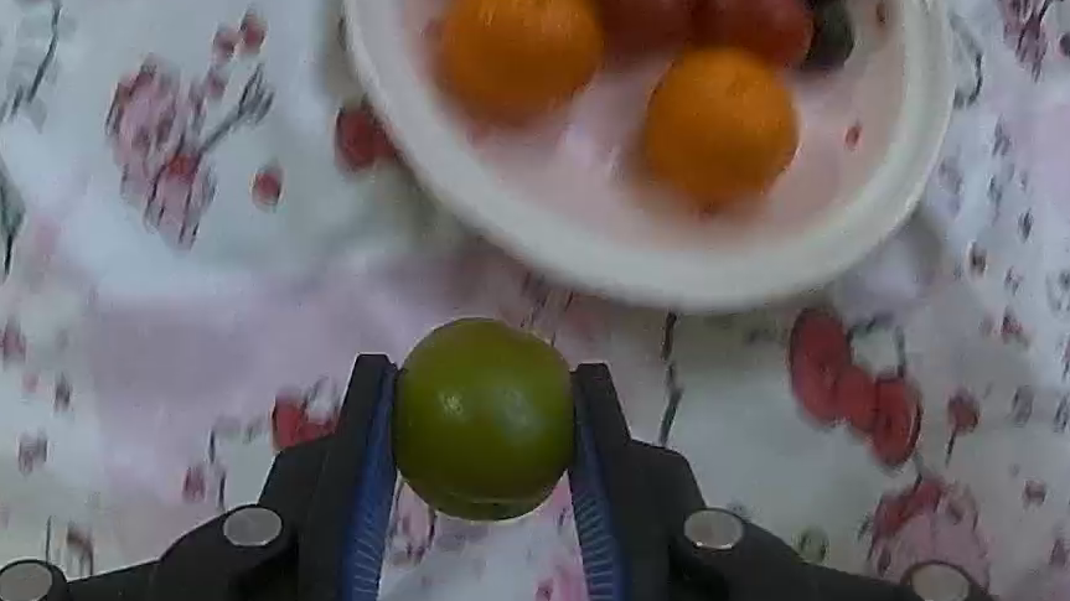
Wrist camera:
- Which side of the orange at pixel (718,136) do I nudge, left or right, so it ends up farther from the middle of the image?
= left
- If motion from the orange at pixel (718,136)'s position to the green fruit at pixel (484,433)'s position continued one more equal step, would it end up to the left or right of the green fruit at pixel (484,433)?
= left
